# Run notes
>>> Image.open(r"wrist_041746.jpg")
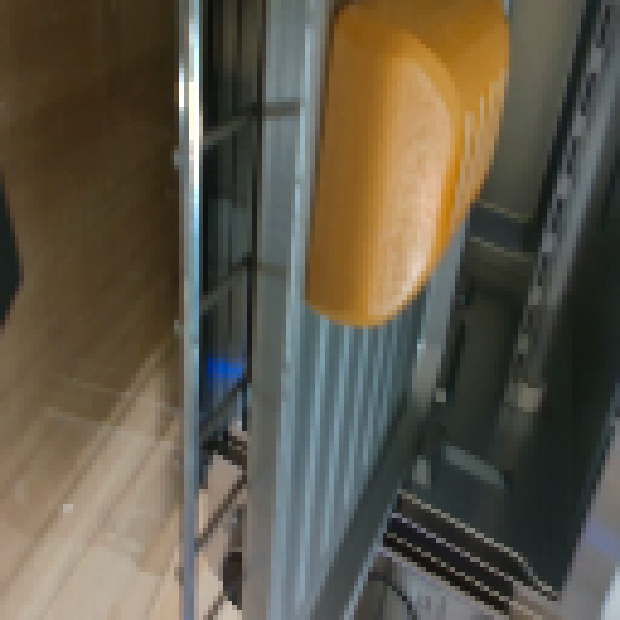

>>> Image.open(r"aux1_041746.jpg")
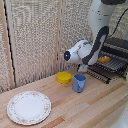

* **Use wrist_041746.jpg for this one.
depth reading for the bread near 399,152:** 138 mm
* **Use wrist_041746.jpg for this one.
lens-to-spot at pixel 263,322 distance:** 139 mm
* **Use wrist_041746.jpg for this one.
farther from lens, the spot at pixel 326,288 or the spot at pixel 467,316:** the spot at pixel 467,316
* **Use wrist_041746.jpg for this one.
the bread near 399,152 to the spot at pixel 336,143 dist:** 15 mm
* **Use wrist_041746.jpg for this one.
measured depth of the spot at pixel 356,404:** 235 mm
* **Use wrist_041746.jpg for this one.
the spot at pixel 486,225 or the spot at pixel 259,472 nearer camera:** the spot at pixel 259,472
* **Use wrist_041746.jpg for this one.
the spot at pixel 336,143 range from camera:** 140 mm
